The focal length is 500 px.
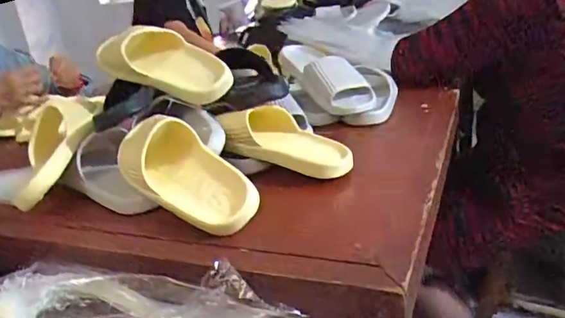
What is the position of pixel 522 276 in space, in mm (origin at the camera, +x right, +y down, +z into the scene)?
(644, 315, 1330)

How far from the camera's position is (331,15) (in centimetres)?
144.9

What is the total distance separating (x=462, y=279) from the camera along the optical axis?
1.277 metres

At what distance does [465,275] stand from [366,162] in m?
0.555

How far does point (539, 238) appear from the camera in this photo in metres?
1.273

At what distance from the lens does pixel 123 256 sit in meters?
0.582

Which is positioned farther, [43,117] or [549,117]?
[549,117]

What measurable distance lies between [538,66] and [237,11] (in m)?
1.051

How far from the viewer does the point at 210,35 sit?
1935 mm

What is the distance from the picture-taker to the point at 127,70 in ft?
2.566

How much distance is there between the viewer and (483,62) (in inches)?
45.86

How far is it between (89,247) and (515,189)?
39.15 inches

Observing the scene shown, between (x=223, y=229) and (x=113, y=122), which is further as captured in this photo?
(x=113, y=122)

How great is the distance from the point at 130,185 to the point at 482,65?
84.2 centimetres

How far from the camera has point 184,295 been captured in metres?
0.550

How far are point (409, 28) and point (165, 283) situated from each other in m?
1.250

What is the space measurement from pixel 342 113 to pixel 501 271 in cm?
77.4

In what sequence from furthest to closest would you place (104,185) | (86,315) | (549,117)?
(549,117), (104,185), (86,315)

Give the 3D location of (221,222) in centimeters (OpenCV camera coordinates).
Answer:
(-6.9, 7.2, 56.3)

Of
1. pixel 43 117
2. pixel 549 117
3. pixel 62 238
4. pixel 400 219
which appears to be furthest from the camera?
pixel 549 117

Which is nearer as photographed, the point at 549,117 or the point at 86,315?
the point at 86,315

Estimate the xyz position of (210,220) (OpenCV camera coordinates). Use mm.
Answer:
(-82, 70, 569)

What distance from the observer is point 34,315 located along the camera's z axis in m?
0.550
